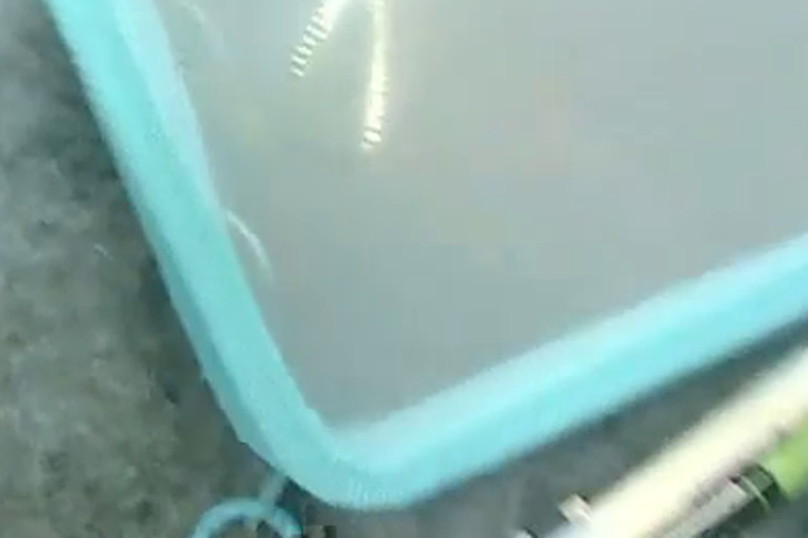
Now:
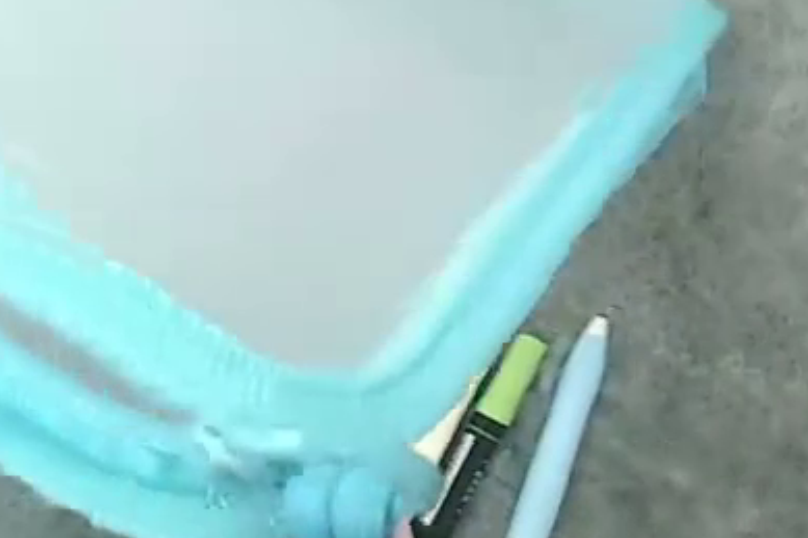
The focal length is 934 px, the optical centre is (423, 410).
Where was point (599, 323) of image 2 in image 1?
out of view
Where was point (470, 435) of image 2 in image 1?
[738, 488]
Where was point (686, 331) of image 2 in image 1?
out of view
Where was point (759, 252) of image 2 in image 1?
out of view
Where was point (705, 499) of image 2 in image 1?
out of view
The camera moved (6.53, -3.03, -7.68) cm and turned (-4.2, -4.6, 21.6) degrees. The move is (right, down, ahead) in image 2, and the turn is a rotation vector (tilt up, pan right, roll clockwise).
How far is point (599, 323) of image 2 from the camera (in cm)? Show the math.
In image 1: out of view, so can't triangulate
Depth ~ 26.6 cm
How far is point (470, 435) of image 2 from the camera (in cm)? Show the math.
In image 1: (738, 488)
Lens distortion: small
Without the rotation = (738, 488) rotated by (4.2, 4.6, -21.6) degrees = (817, 283)
Shift in x = 817 - 470 = 347 px
Pixels from centre = 817 - 423 = 394 px
Depth = (focal length * move right - pixels from centre * move ahead) / shift = (934 * 6.53 - 394 * (-7.68)) / 347 = (6099.02 - (-3025.92)) / 347 = 9124.94 / 347 = 26.3 cm
